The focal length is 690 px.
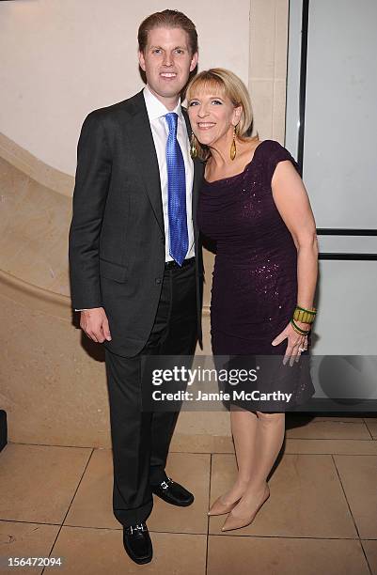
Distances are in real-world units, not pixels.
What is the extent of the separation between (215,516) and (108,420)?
769 millimetres

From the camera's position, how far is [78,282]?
2494 millimetres

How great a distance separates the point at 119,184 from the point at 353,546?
65.4 inches

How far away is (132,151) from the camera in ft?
7.96

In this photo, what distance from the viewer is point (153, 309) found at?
8.38ft

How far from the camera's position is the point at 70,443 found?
3.42m

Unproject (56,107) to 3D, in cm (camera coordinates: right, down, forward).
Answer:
(-62, -85, 324)

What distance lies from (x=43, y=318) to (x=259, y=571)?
4.96 feet

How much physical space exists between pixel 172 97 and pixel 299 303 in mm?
885

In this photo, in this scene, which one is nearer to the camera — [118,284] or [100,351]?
[118,284]

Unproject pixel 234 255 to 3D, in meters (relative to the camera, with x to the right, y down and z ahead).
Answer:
(0.17, -0.12, 2.61)

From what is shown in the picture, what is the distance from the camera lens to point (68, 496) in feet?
9.93

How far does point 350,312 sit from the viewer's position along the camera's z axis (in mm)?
3615

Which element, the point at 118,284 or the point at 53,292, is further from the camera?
the point at 53,292

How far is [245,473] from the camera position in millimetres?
2904

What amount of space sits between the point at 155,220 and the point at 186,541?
1.28m

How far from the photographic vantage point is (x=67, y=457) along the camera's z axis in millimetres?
3336

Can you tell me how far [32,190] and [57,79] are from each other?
0.53 m

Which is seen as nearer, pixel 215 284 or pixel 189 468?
pixel 215 284

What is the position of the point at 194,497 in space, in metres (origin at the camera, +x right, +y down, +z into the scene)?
(0.02, 0.93, 3.04)

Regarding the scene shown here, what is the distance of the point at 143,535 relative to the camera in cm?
268
